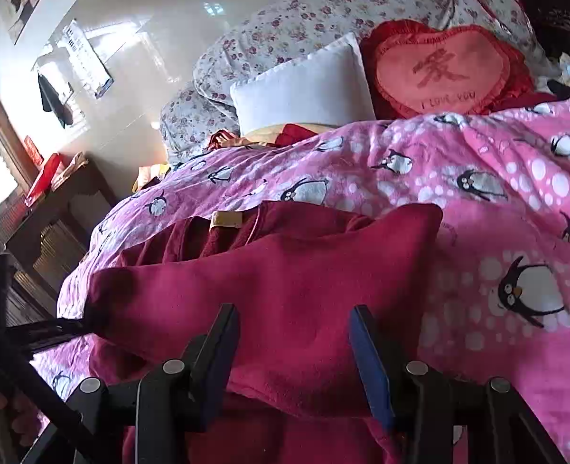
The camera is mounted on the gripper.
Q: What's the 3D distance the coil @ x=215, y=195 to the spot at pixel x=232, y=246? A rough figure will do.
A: I don't see the coil anywhere in the frame.
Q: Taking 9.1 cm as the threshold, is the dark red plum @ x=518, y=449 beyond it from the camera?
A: There isn't a dark red plum in this view.
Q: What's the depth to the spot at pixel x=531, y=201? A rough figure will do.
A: 20 cm
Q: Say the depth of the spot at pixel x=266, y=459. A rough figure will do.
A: 14 cm
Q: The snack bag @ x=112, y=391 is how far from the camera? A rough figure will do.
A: I can't see the snack bag here.
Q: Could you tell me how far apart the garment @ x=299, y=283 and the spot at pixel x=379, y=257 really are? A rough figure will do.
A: 5 cm
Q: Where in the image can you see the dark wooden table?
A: x=57, y=212
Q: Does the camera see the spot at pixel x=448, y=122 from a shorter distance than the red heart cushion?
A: yes
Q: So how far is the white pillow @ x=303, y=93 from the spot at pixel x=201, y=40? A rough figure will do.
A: 74 cm
